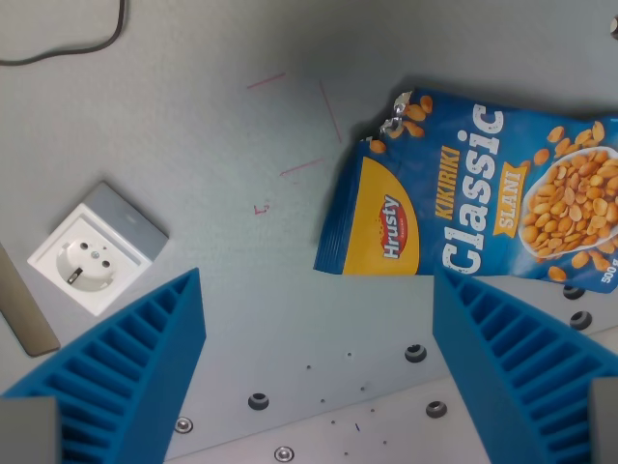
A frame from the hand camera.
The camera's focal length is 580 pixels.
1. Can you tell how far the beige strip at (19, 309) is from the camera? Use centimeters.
47.0 centimetres
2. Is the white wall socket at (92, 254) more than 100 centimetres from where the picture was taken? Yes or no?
no
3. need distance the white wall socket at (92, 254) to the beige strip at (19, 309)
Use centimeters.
10.4 centimetres
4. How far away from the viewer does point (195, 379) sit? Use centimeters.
49.9 centimetres
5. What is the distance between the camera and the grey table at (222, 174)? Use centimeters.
42.8 centimetres
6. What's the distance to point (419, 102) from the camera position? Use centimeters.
38.0 centimetres
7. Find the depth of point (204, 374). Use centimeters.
49.7 centimetres
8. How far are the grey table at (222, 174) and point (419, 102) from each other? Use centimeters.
14.9 centimetres
